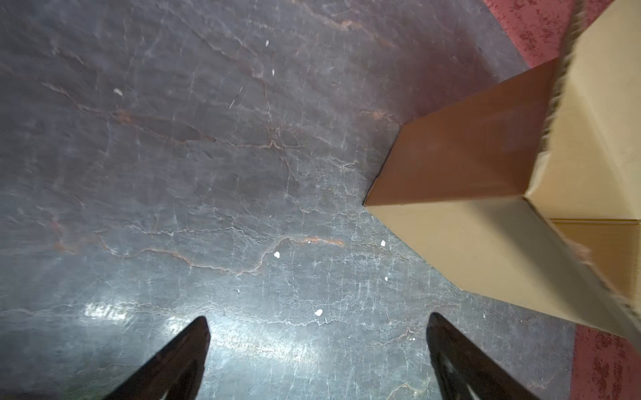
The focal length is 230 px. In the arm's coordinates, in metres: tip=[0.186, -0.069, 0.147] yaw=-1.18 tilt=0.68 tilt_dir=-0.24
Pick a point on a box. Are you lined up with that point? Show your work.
Box: pixel (506, 189)
Where the gripper would land, going straight down: (252, 262)
Offset right in the picture ≈ 0.132 m
Offset up in the picture ≈ 0.059 m
Picture right, in the arm's axes = (cos(yaw), sin(yaw)) = (cos(-1.18), sin(-1.18)) = (0.381, -0.925)
Picture up, in the arm's axes = (-sin(yaw), cos(yaw)) = (0.925, 0.381)
Move = offset right * picture right + offset up * picture up = 0.132 * (0.381, -0.925) + 0.059 * (0.925, 0.381) = (0.105, -0.100) m
New position = tip + move = (0.186, -0.069) + (0.105, -0.100) = (0.291, -0.169) m
Length of the move = sqrt(0.105^2 + (-0.100)^2) = 0.145 m
Lined up (within 0.02 m)? 0.145 >= 0.02, so no
